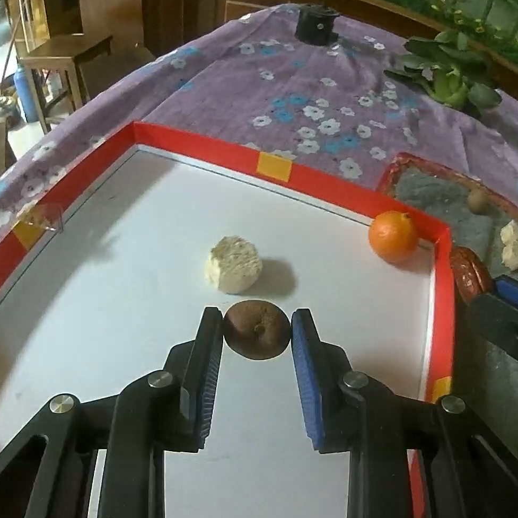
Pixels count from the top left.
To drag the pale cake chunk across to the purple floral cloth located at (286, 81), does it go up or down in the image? up
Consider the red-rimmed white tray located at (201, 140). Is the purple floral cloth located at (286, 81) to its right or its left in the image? right
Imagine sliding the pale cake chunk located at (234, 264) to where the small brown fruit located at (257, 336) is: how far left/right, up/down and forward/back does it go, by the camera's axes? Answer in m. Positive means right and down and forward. [0.012, 0.021, -0.063]
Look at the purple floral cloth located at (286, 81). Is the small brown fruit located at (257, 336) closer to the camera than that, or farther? closer
